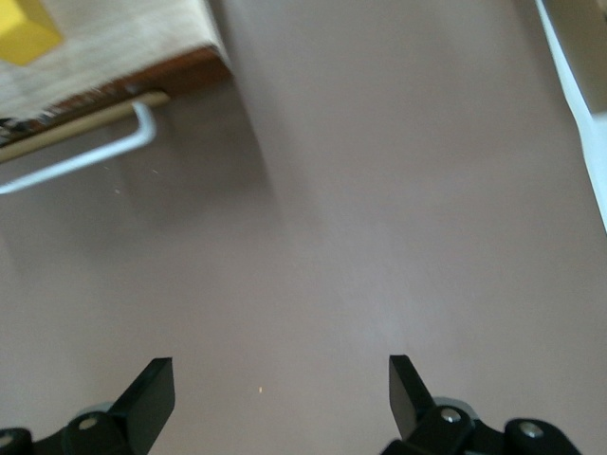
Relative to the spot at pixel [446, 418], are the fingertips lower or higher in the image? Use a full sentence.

The fingertips are higher in the image.

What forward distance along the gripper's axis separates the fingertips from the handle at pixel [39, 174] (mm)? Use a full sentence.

Moving straight along its axis, the tool tip reaches the level of the handle at pixel [39, 174] after 295 mm.

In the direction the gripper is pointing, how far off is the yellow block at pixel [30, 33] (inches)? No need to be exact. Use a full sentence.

The gripper's remaining advance to be level with the yellow block at pixel [30, 33] is 6 in.

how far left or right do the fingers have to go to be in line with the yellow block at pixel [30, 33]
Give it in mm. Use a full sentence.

The left-right offset of the yellow block at pixel [30, 33] with respect to the end effector is 200 mm to the left.

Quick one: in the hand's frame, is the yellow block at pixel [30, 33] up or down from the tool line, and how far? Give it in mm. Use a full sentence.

In the gripper's own frame, the vertical correction needed to align with the yellow block at pixel [30, 33] is 196 mm up.

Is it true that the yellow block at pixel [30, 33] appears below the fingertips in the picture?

No.

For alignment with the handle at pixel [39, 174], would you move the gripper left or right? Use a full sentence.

The handle at pixel [39, 174] lies to the gripper's left.

